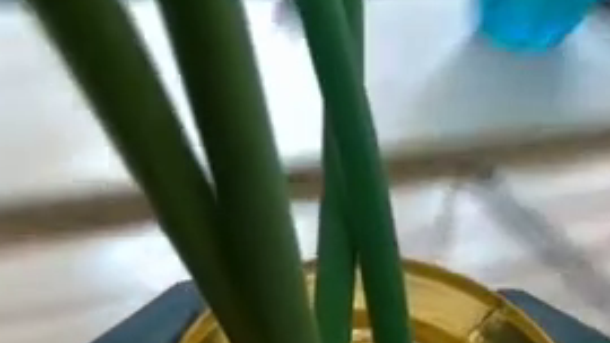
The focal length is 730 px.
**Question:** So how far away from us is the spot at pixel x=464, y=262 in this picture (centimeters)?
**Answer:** 47.4 centimeters.

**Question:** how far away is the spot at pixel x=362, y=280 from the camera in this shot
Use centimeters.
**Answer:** Looks like 8.2 centimeters.

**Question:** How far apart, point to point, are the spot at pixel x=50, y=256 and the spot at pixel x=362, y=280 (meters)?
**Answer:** They're about 0.399 meters apart.

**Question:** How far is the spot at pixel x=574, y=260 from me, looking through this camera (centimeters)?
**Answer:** About 48.5 centimeters.

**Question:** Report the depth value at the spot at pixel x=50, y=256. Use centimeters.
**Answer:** I'd estimate 44.5 centimeters.

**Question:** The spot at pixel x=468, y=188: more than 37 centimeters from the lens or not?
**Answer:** yes

